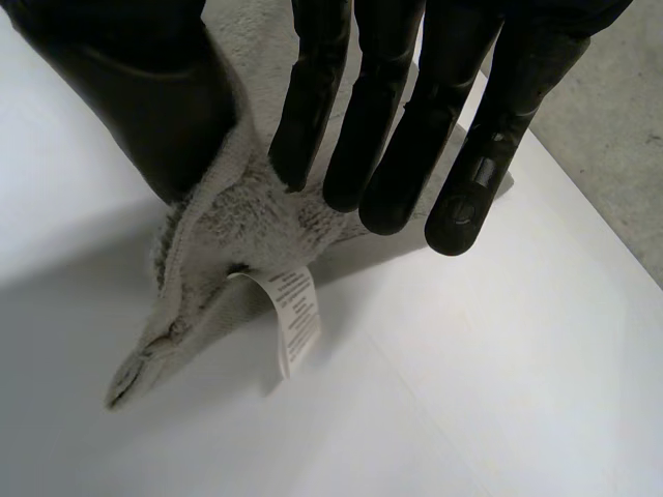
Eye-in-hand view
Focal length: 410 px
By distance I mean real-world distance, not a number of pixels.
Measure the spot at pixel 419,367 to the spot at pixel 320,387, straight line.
63 mm
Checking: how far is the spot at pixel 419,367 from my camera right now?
210 mm
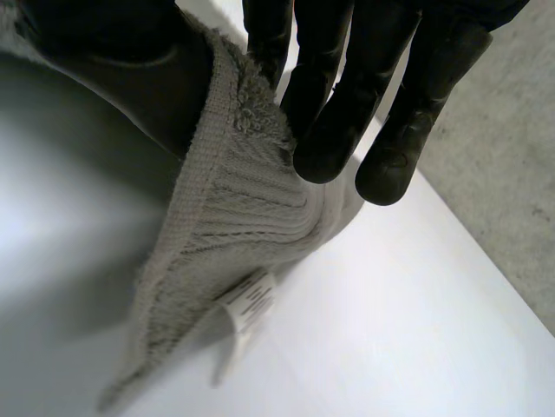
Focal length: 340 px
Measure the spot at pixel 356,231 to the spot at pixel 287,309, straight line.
145 mm
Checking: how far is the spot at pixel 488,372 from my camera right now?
350 mm
